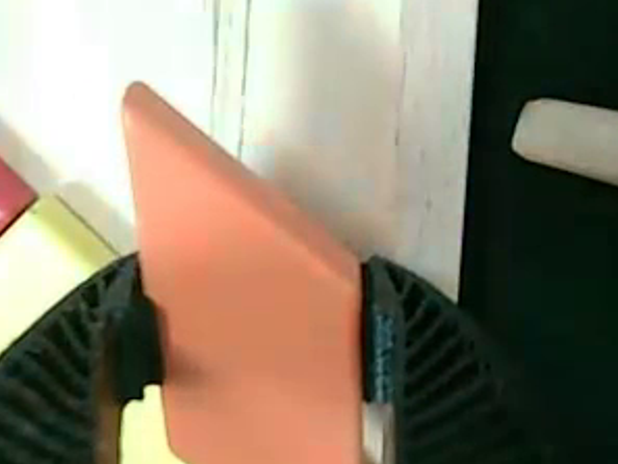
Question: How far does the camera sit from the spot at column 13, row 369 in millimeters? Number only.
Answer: 104

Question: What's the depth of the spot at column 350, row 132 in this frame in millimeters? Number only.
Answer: 131

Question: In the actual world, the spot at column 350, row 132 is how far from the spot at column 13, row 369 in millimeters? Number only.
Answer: 55

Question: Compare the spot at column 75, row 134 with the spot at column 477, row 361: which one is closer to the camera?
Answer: spot at column 477, row 361

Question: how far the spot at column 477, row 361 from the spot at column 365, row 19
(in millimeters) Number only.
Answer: 48

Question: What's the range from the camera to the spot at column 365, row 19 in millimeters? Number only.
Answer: 125

